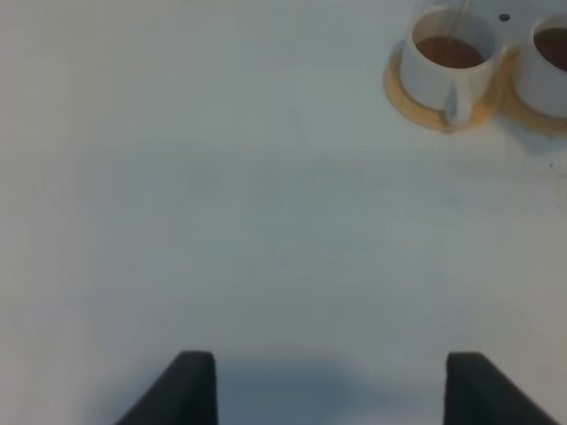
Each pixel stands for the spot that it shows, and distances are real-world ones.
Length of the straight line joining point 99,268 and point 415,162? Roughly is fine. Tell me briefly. It comes to 7 inches.
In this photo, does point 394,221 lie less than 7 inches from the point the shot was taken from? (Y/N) N.
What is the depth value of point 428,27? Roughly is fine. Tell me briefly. 16 inches or so.
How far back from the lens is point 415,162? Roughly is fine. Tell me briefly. Roughly 16 inches from the viewpoint.
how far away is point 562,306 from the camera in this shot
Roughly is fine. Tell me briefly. The camera is 14 inches from point 562,306.
